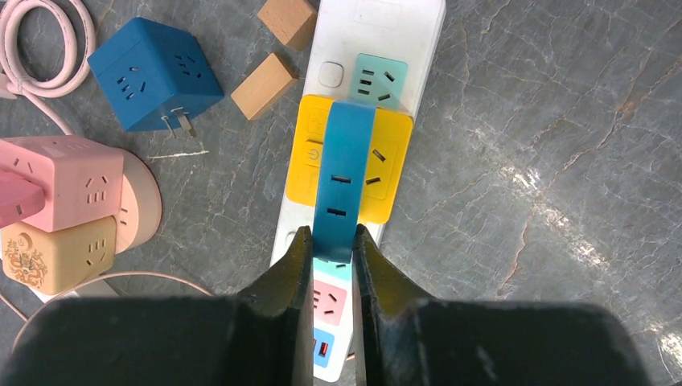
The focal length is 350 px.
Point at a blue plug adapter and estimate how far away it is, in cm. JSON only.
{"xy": [152, 72], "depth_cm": 23.8}
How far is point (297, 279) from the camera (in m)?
0.089
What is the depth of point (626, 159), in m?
0.222
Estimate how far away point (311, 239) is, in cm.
13.0
